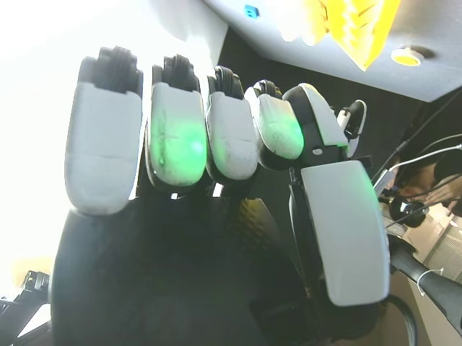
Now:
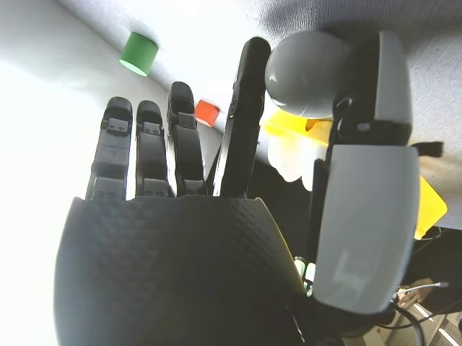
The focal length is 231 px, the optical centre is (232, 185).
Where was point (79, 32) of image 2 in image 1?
out of view
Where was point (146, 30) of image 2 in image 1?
out of view
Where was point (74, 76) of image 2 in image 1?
out of view
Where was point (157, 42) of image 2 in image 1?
out of view
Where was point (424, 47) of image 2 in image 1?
out of view
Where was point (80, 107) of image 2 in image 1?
out of view
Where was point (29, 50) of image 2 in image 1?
out of view
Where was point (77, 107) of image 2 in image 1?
out of view
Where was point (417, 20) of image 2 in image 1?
out of view
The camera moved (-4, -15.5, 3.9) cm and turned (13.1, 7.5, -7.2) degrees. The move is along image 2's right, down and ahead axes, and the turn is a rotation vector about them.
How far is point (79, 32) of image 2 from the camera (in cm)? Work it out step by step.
Match in image 1: out of view, so can't triangulate
Estimated depth ≈ 26.7 cm
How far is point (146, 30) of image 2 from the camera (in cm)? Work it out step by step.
Match in image 1: out of view, so can't triangulate
Estimated depth ≈ 21.5 cm
